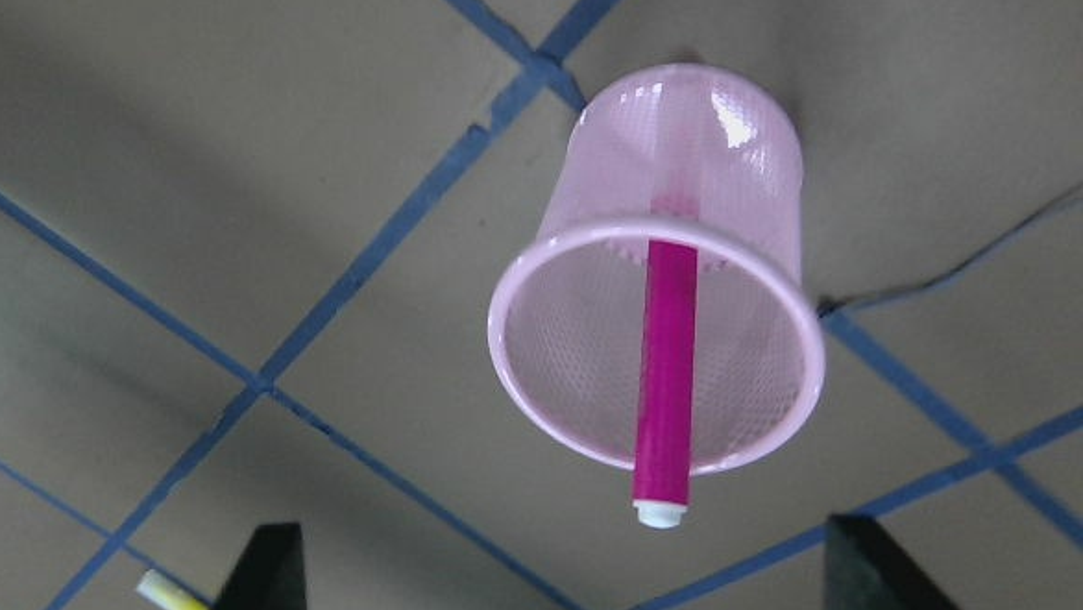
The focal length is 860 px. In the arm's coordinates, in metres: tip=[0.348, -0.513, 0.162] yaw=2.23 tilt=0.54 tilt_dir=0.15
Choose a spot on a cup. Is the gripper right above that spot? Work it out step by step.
Cup: at (716, 145)
Where the gripper would land: (641, 239)
Error right in the picture: about 0.016 m
Error up in the picture: about 0.023 m
Picture right, in the arm's axes = (cos(yaw), sin(yaw)) = (cos(2.23), sin(2.23)) = (-0.612, 0.790)
Picture up, in the arm's axes = (-sin(yaw), cos(yaw)) = (-0.790, -0.612)
Move = error right * picture right + error up * picture up = 0.016 * (-0.612, 0.790) + 0.023 * (-0.790, -0.612) = (-0.028, -0.001) m
Target = tip + move = (0.348, -0.513) + (-0.028, -0.001) = (0.320, -0.514) m
Distance to move = sqrt((-0.028)^2 + (-0.001)^2) = 0.028 m
Lined up (within 0.02 m)? 0.028 >= 0.02, so no
